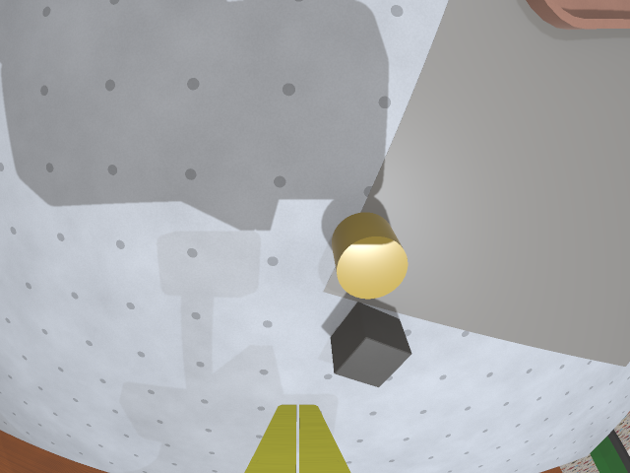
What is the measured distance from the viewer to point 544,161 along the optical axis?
14.0 centimetres

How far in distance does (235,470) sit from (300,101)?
292mm

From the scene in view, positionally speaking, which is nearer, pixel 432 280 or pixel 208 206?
pixel 208 206

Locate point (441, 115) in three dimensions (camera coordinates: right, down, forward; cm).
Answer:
(5.3, -4.9, 13.1)

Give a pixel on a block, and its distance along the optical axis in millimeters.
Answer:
[368, 346], 147 millimeters

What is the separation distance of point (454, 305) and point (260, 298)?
10.3 cm

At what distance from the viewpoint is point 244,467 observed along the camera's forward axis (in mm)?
247

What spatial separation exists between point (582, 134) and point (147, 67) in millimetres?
204

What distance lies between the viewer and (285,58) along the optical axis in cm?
11.9

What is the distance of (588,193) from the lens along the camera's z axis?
0.487 ft

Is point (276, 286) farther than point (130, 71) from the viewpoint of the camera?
Yes

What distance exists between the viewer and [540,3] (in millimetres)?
100

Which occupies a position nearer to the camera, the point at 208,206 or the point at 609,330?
the point at 208,206

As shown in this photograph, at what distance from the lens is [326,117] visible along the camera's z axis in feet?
0.427

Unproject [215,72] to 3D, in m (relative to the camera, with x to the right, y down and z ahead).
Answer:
(-0.038, -0.064, 0.120)

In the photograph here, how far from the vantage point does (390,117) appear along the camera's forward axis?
0.131 meters

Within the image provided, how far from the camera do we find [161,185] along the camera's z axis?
139 millimetres

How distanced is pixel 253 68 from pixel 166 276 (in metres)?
0.105

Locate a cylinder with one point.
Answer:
[368, 256]
